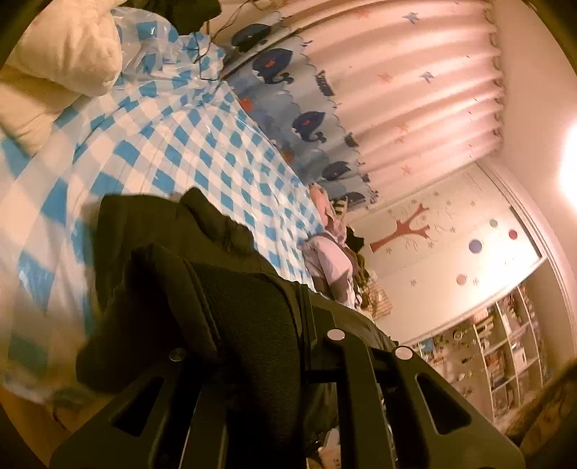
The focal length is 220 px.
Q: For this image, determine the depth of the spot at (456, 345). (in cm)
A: About 163.2 cm.
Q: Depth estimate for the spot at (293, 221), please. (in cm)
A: Maybe 115.6 cm.
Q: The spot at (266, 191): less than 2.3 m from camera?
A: Yes
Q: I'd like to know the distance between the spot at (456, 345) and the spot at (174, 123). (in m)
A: I'd say 2.820 m.
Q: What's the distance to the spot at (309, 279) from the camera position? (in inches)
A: It's 38.9 in away.
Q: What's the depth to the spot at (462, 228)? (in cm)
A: That's 165.3 cm.
